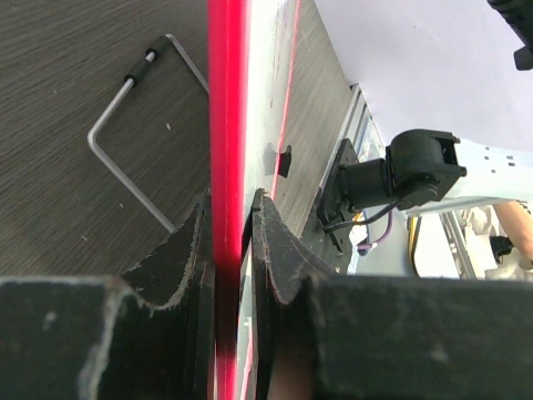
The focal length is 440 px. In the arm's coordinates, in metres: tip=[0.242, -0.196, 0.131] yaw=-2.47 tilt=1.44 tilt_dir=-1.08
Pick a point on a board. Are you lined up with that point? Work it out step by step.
Board: pixel (245, 70)
Going straight down, the gripper lands at: (33, 255)
Gap right in the picture ≈ -0.066 m (as if seen from straight overhead; perspective puts the point's pixel right of the landing spot)
Gap up in the picture ≈ -0.009 m (as if seen from straight overhead; perspective puts the point's pixel above the landing spot)
Picture right, in the arm's axes = (cos(yaw), sin(yaw)) = (cos(-2.47), sin(-2.47)) = (-0.783, -0.622)
Picture up, in the arm's axes = (-sin(yaw), cos(yaw)) = (0.622, -0.783)
Move = gap right * picture right + gap up * picture up = -0.066 * (-0.783, -0.622) + (-0.009) * (0.622, -0.783) = (0.046, 0.048) m
Goal = tip + move = (0.242, -0.196) + (0.046, 0.048) = (0.288, -0.148) m
Length of the move = sqrt(0.046^2 + 0.048^2) = 0.066 m
Lined up (within 0.02 m)? 0.066 >= 0.02, so no
